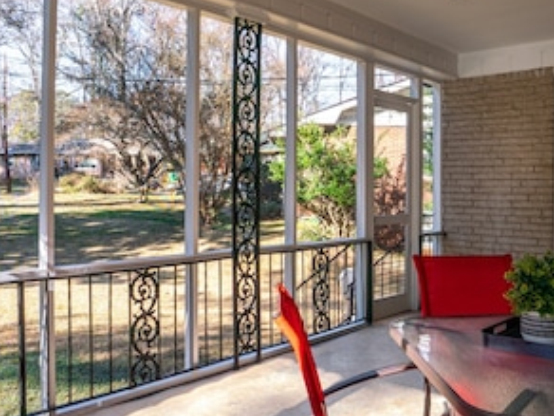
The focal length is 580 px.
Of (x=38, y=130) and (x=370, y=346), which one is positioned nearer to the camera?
(x=38, y=130)

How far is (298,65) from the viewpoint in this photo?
4.47 metres

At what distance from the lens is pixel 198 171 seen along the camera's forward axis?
12.4ft

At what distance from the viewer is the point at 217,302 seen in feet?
13.2

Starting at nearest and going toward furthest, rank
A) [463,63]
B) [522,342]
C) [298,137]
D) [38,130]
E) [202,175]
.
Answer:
[522,342] < [38,130] < [202,175] < [298,137] < [463,63]

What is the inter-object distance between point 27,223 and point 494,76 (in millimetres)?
4525

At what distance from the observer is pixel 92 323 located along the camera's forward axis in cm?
349

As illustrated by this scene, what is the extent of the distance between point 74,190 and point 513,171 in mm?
4073

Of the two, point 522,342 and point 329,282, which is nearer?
point 522,342

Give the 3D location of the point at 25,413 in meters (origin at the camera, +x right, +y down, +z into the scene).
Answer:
(-1.23, 1.01, 2.98)

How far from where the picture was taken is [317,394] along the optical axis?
1.58 m

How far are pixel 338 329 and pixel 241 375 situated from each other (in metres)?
1.32

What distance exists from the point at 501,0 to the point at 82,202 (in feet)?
10.8

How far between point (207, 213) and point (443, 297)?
1.73m

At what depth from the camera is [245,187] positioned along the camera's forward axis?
3946 mm

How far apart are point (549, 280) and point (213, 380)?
238 centimetres

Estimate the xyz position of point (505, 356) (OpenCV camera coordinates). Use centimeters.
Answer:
(76, 49, 185)

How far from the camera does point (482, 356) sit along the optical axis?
185cm

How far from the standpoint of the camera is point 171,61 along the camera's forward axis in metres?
3.67

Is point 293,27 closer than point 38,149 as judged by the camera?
No

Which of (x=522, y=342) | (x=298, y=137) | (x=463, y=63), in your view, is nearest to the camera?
(x=522, y=342)

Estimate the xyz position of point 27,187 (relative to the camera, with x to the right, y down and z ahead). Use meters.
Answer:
(-1.28, -0.11, 3.10)

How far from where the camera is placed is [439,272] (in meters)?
2.72
